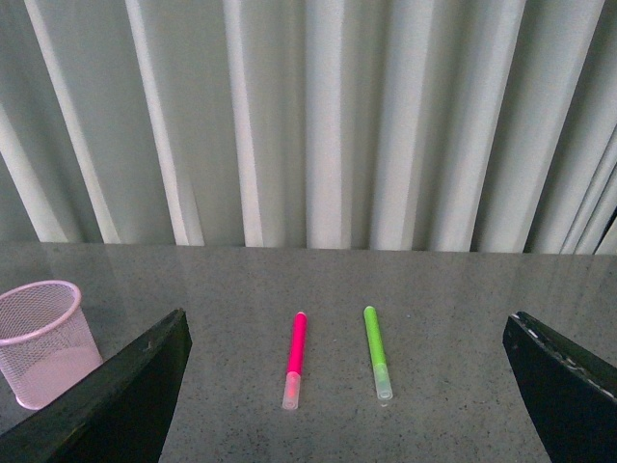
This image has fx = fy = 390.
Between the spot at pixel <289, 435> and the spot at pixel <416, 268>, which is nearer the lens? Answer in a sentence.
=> Between the spot at pixel <416, 268> and the spot at pixel <289, 435>, the one closer to the camera is the spot at pixel <289, 435>.
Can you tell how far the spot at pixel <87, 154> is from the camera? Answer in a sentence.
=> The camera sees the spot at pixel <87, 154> at a depth of 57.8 cm.
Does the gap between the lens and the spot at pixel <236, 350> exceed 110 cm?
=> No
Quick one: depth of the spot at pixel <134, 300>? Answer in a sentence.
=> The picture puts the spot at pixel <134, 300> at a depth of 54.0 cm.
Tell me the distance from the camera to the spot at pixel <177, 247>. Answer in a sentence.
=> The camera's distance to the spot at pixel <177, 247> comes out to 67.0 cm.
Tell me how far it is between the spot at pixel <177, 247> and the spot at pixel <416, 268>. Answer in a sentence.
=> The distance of the spot at pixel <177, 247> from the spot at pixel <416, 268> is about 40.6 cm.
